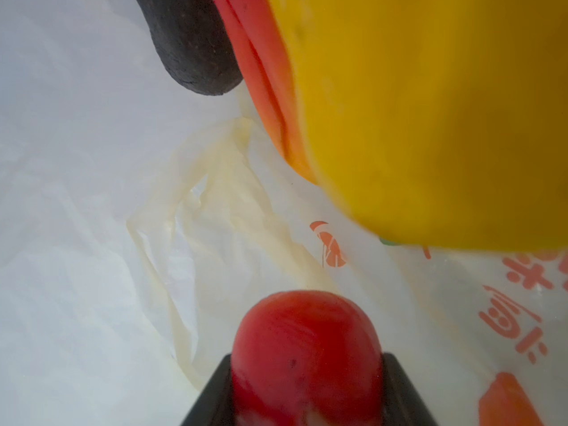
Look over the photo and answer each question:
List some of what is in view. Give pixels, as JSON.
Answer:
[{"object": "plastic bag", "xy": [40, 211]}]

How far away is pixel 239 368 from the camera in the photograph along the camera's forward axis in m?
0.081

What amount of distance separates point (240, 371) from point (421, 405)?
0.148 feet

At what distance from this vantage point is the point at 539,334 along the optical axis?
114 mm

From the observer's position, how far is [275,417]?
0.072 metres

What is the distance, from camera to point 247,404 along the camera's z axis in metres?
0.076

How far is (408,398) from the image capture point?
72 millimetres

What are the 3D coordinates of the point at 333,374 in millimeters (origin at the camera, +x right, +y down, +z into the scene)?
(12, 37, 73)

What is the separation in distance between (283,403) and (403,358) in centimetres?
11.2

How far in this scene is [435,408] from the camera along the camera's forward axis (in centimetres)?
14.2

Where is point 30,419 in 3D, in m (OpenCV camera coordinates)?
(-0.319, 0.246, 0.416)

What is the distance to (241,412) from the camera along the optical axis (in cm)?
7.7

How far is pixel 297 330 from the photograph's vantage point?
7.9 centimetres

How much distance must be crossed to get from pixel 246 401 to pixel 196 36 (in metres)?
0.145
